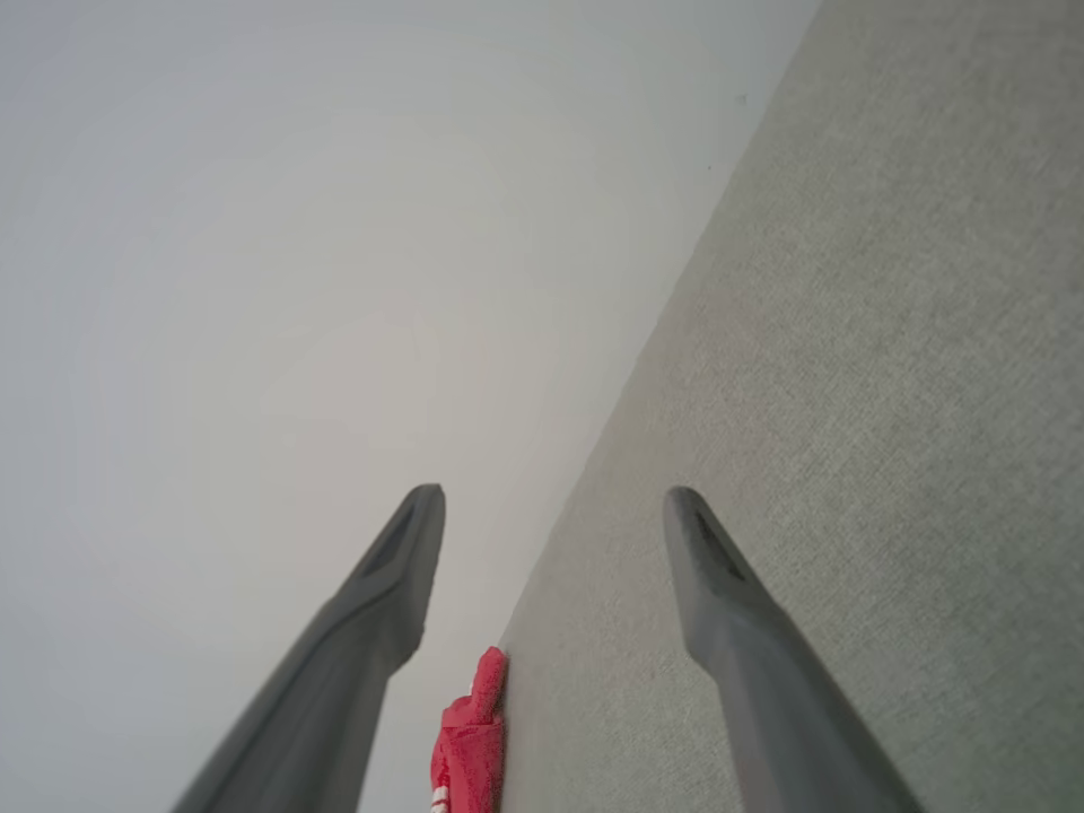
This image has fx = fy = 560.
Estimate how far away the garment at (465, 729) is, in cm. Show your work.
Actual span ≈ 5.2 cm
Endpoints: (440, 729), (503, 731)
Span in pixels = √((503 − 440)² + (731 − 729)²) = 63 px
Depth = focal length × actual span ÷ span in pixels = 560 × 5.2 ÷ 63 = 46.2 cm
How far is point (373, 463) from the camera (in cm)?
75.4
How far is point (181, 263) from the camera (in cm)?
59.2
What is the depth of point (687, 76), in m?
0.50
